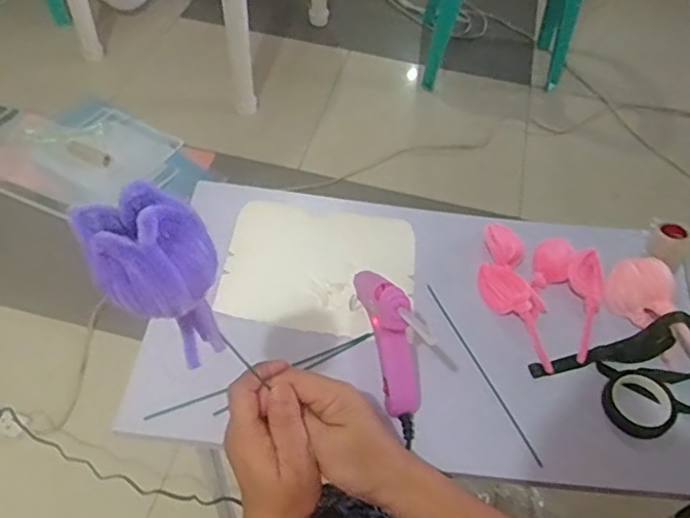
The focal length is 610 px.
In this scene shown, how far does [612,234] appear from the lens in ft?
2.063

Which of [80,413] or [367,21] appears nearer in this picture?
[80,413]

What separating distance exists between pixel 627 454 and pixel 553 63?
157.4cm

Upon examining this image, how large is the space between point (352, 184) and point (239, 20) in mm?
490

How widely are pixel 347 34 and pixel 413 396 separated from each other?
1.964m

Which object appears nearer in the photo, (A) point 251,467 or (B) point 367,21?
(A) point 251,467

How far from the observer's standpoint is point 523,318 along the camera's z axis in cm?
55.2

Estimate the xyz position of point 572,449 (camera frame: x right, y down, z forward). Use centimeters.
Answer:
(18.4, 15.4, 48.8)

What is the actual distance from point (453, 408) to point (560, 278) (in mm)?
171

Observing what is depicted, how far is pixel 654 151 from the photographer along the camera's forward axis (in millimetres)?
1673

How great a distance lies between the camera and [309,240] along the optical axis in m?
0.606

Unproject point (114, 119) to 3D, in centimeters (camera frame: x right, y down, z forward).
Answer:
(-62.4, -37.7, 164.6)

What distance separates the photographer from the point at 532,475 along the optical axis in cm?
47.8

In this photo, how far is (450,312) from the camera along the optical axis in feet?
1.857

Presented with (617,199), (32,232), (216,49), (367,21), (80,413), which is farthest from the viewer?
(367,21)

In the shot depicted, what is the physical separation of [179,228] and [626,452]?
1.334ft

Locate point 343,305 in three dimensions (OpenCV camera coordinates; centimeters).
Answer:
(-0.1, 4.3, 56.1)

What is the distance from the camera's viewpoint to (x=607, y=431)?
498 millimetres

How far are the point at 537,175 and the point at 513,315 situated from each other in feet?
3.797

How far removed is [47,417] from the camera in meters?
1.155

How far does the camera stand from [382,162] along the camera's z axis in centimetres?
158.1

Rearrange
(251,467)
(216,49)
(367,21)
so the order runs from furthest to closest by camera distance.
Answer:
(367,21)
(216,49)
(251,467)

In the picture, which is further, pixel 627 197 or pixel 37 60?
pixel 37 60
